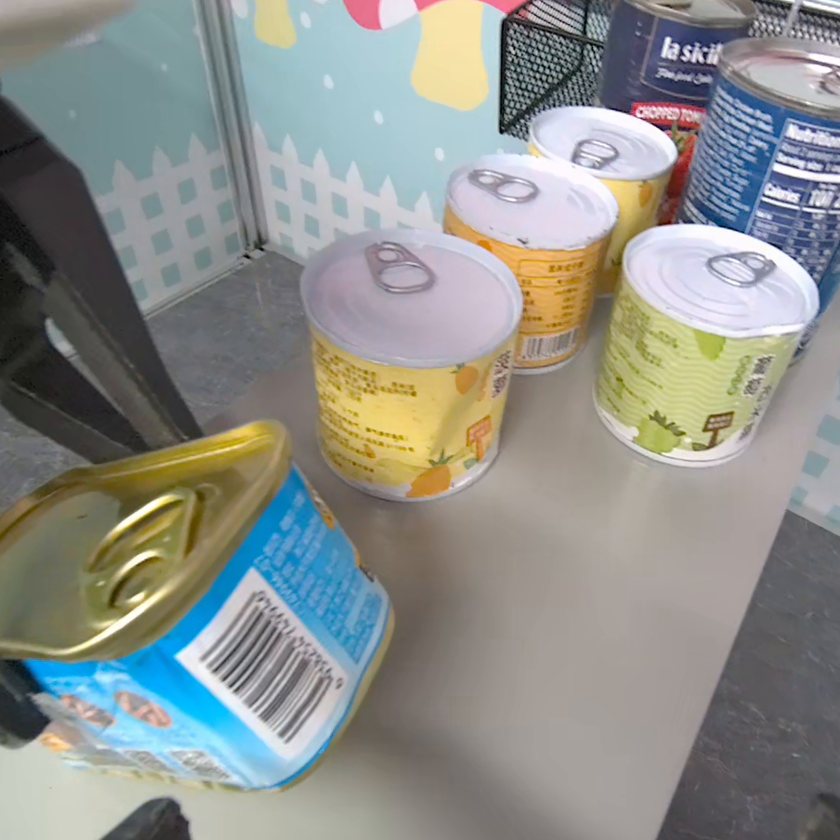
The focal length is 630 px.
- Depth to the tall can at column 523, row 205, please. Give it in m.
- That's 0.264 m.
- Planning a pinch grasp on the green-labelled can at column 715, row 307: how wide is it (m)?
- It measures about 0.067 m.
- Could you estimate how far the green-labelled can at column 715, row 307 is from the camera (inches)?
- About 9.1 in.
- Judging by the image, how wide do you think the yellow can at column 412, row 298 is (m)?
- 0.066 m or so.
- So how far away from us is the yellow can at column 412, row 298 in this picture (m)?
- The yellow can at column 412, row 298 sits about 0.212 m away.
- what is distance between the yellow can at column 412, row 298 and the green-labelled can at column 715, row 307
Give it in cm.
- My estimate is 11.1 cm.
